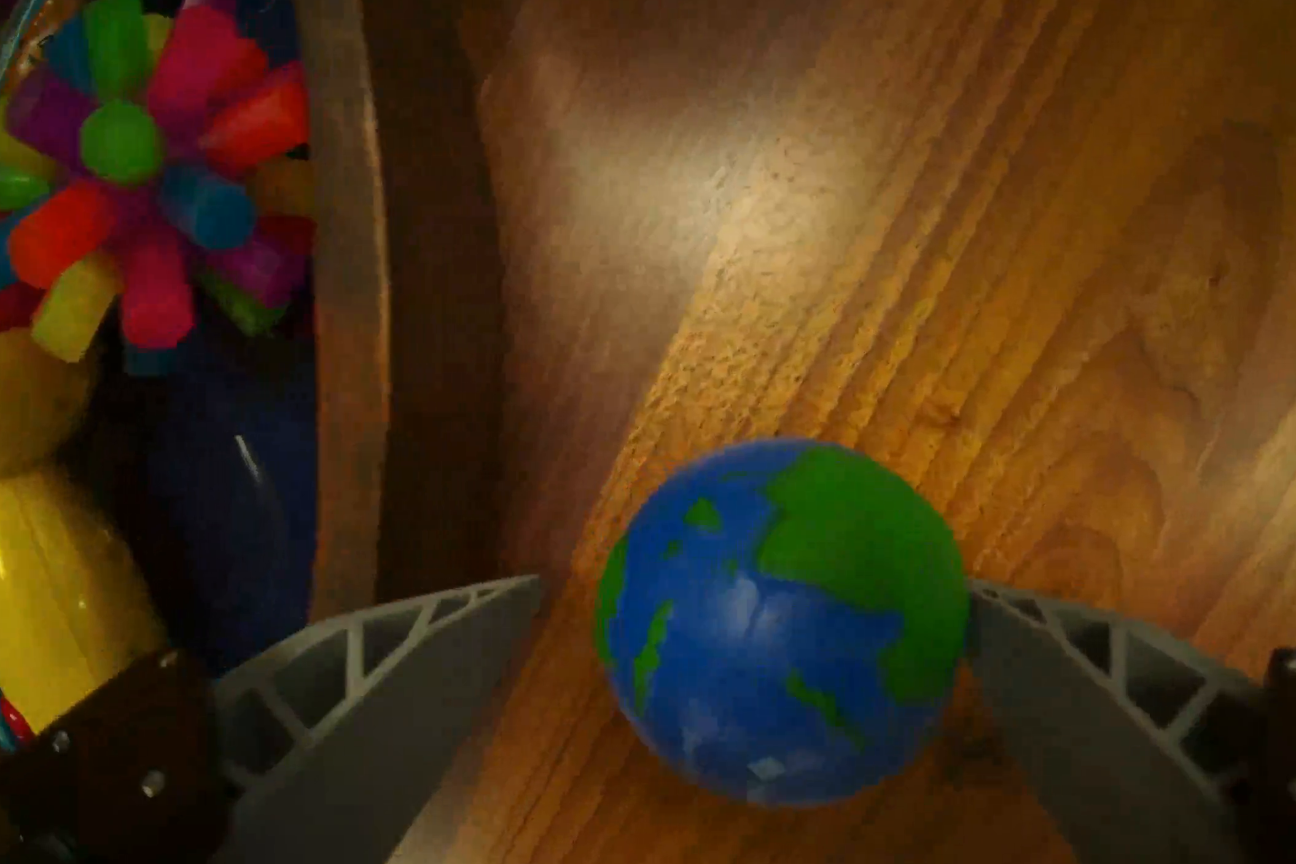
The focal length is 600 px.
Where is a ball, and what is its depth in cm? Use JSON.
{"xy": [783, 593], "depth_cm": 7.7}
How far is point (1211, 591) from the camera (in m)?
0.135
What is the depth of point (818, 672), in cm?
7.6
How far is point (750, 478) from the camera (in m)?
0.087
